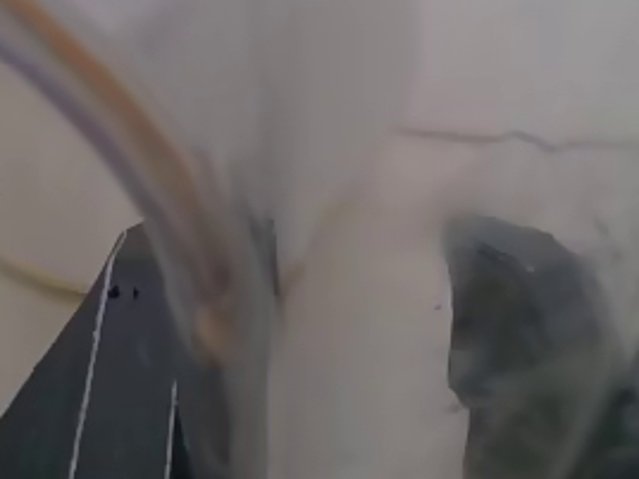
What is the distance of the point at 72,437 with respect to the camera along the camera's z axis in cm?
6.3

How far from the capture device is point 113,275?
75 mm

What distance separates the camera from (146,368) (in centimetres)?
7.0

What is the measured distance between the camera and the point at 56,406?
6.5 cm

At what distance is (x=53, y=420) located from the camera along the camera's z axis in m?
0.064

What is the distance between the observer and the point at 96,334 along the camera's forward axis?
7.0cm

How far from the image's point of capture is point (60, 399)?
6.6cm

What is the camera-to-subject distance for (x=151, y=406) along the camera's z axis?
0.068 meters
